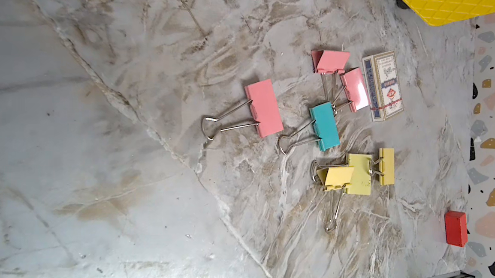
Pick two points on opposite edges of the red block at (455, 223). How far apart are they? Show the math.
Physical size ≈ 6.3 cm
Opposite edges: (455, 211), (457, 245)
Size in the image = √((457 − 455)² + (245 − 211)²) = 34 px
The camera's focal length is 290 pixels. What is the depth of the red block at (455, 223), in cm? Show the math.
Distance from the camera = focal length × physical size ÷ size in the image = 290 × 6.3 ÷ 34 = 53.7 cm
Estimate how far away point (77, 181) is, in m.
0.202
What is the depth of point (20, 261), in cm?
18.3
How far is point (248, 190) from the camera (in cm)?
28.9
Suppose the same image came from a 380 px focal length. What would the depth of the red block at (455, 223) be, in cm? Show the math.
Distance from the camera = focal length × physical size ÷ size in the image = 380 × 6.3 ÷ 34 = 70.4 cm
